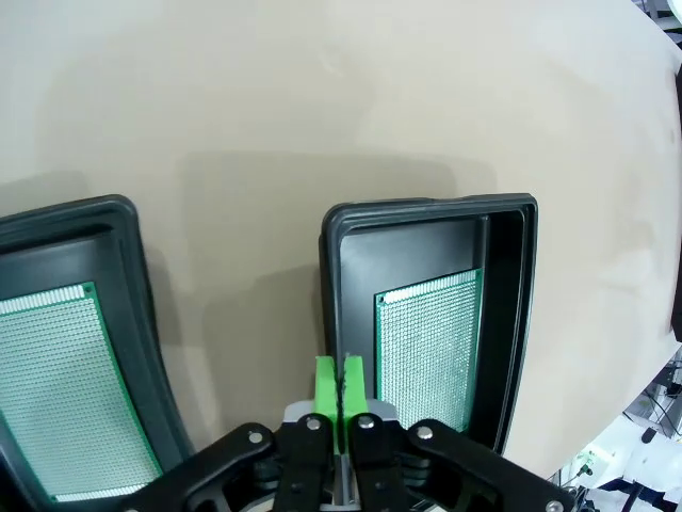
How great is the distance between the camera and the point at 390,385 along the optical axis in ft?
0.594

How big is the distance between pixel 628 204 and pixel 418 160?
11.75 inches

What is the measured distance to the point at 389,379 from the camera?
0.590ft

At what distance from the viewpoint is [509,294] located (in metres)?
0.184

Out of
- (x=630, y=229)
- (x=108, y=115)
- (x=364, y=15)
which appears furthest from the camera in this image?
(x=630, y=229)

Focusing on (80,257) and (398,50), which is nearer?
(80,257)

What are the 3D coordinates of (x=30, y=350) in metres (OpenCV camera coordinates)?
(-0.144, 0.041, 0.133)

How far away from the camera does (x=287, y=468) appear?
0.088m

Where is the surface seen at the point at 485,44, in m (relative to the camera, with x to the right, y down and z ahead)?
(0.098, -0.147, 0.220)

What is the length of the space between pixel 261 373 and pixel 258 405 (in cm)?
1.9

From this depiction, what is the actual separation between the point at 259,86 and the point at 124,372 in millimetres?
148

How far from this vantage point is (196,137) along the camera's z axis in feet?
0.520

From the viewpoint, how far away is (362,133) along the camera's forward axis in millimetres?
193

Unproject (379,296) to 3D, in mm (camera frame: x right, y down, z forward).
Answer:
(17, 15, 166)

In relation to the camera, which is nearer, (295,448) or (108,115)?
(295,448)

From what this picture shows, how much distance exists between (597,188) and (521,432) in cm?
23.8

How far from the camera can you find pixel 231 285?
0.579 ft

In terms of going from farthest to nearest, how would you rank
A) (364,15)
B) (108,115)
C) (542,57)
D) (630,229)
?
1. (630,229)
2. (542,57)
3. (364,15)
4. (108,115)

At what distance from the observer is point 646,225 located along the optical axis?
369 mm

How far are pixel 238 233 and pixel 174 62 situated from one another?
0.086 meters

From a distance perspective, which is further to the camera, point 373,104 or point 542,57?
point 542,57

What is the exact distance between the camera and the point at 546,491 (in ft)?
0.238

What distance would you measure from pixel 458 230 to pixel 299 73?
109mm
